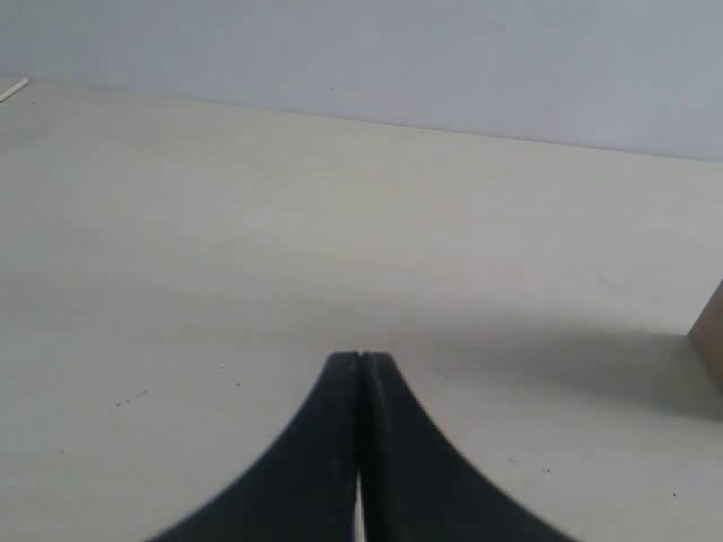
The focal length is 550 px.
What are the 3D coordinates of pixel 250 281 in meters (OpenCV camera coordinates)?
(-0.080, 0.027, 0.407)

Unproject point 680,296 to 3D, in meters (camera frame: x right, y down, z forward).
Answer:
(0.261, 0.041, 0.456)

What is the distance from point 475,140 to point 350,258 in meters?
0.293

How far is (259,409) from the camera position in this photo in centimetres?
31.8

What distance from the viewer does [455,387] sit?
0.349m

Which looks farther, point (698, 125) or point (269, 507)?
point (698, 125)

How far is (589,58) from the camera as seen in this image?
622 mm

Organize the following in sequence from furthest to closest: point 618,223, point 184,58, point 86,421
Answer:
point 184,58 → point 618,223 → point 86,421

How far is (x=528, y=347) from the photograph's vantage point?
387 millimetres

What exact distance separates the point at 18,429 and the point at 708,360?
0.431m

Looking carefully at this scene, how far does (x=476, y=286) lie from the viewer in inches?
17.14

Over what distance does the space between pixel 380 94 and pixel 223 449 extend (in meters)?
0.467

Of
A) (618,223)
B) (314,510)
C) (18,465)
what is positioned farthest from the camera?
(618,223)

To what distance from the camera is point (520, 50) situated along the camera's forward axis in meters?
0.618

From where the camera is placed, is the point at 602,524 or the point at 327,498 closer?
the point at 327,498

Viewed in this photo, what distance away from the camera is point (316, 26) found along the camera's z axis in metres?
0.606

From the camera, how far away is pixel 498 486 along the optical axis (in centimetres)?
29.9

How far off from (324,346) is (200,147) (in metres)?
0.298

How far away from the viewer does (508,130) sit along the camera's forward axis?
0.677m

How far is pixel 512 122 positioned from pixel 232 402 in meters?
0.495

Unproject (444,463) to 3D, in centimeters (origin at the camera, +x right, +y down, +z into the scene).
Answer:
(1.2, 3.0, 7.6)

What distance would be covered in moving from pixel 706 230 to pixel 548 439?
0.346m

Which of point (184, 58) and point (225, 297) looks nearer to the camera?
point (225, 297)
